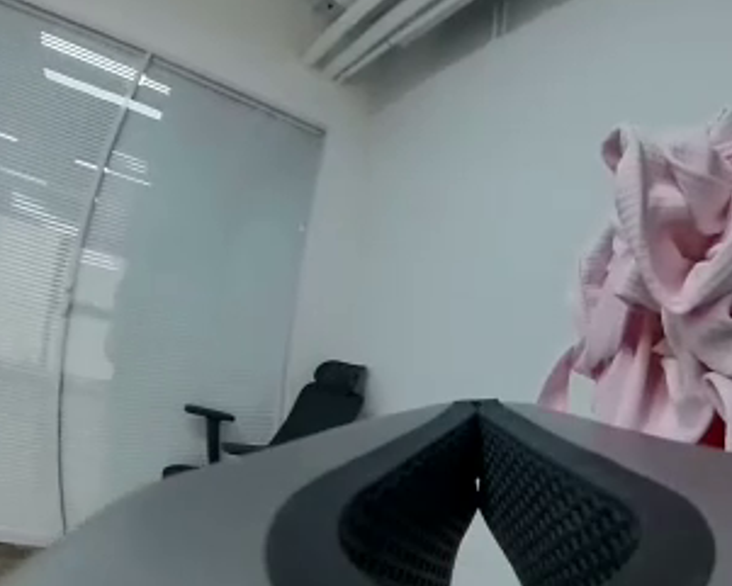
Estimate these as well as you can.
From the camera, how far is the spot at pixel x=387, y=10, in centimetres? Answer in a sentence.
The camera sees the spot at pixel x=387, y=10 at a depth of 158.1 cm.
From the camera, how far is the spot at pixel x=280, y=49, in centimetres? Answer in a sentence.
The camera sees the spot at pixel x=280, y=49 at a depth of 196.2 cm.
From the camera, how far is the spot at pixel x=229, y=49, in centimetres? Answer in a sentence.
The camera sees the spot at pixel x=229, y=49 at a depth of 182.1 cm.
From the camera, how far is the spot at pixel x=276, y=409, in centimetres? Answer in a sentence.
The camera sees the spot at pixel x=276, y=409 at a depth of 204.3 cm.
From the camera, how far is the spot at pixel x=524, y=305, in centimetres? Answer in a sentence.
The camera sees the spot at pixel x=524, y=305 at a depth of 116.1 cm.
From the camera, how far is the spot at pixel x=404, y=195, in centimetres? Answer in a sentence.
The camera sees the spot at pixel x=404, y=195 at a depth of 182.0 cm.
